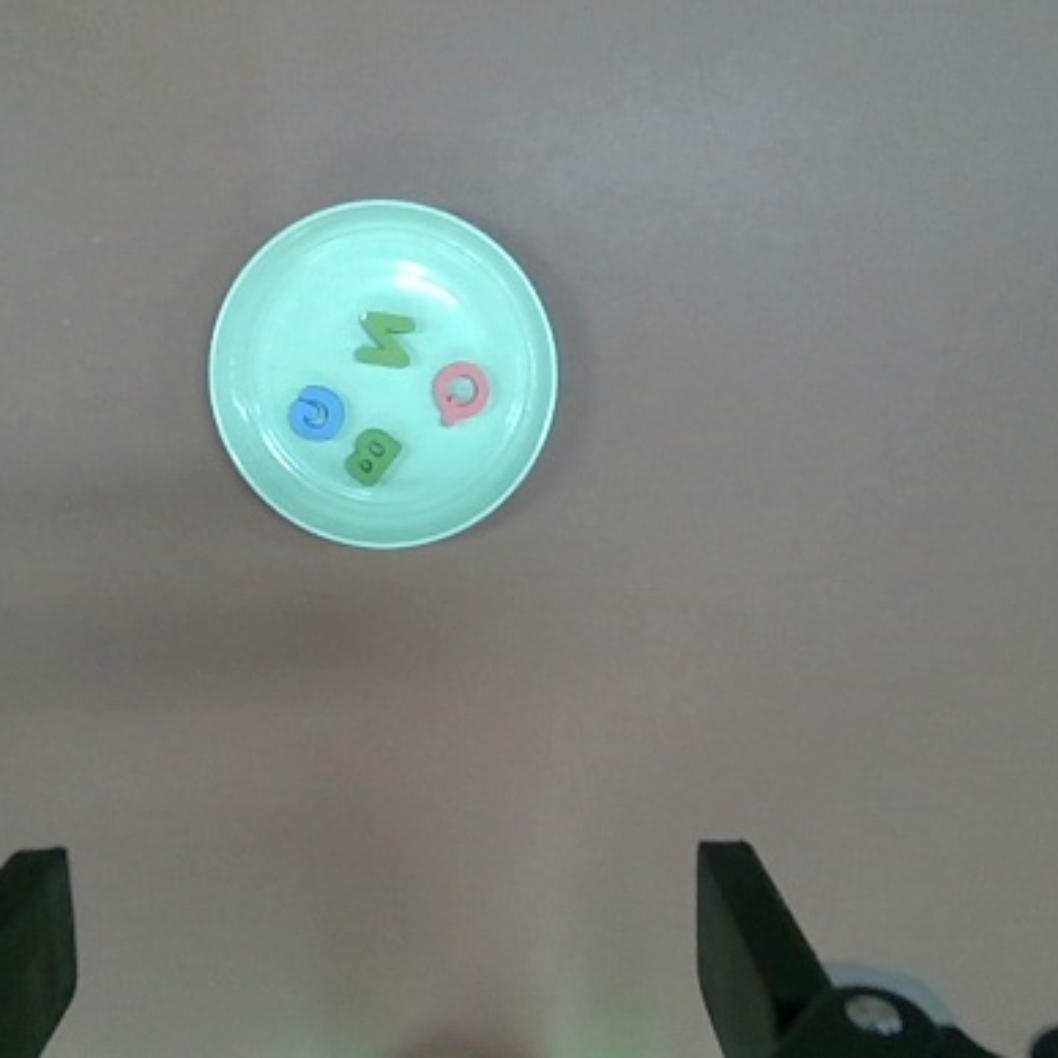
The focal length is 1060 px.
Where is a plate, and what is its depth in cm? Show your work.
Location: (384, 351)
Opposite edges: (259, 251), (505, 497)
Size in pixels = sqrt((505 - 259)^2 + (497 - 251)^2) = 348 px
True size ≈ 19.8 cm
Depth = focal length * true size / size in pixels = 1060 * 19.8 / 348 = 60.3 cm
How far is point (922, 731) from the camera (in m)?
0.659
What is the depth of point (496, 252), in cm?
59.1
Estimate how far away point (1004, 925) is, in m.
0.681
